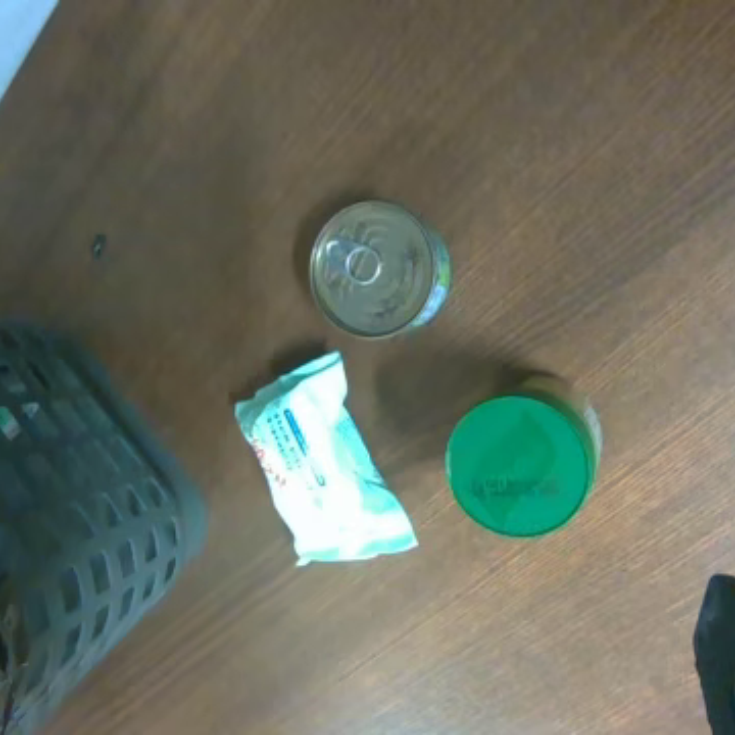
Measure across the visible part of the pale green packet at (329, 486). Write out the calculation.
True span ≈ 11.6 cm
Opposite edges: (284, 377), (360, 558)
Span in pixels = √((360 - 284)² + (558 - 377)²) = 196 px
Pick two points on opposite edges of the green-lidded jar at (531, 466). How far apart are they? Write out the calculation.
True span ≈ 6.3 cm
Opposite edges: (497, 398), (561, 526)
Span in pixels = √((561 - 497)² + (526 - 398)²) = 143 px
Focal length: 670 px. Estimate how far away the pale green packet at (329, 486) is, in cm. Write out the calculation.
Depth = focal length × true span / span in pixels = 670 × 11.6 / 196 = 39.7 cm
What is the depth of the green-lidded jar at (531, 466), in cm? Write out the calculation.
Depth = focal length × true span / span in pixels = 670 × 6.3 / 143 = 29.5 cm
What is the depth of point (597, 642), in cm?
37.4
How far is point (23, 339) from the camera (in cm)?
44.8
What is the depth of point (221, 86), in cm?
43.1
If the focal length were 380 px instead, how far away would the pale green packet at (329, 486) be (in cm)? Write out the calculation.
Depth = focal length × true span / span in pixels = 380 × 11.6 / 196 = 22.5 cm
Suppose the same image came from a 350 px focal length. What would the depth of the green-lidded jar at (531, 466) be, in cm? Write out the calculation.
Depth = focal length × true span / span in pixels = 350 × 6.3 / 143 = 15.4 cm
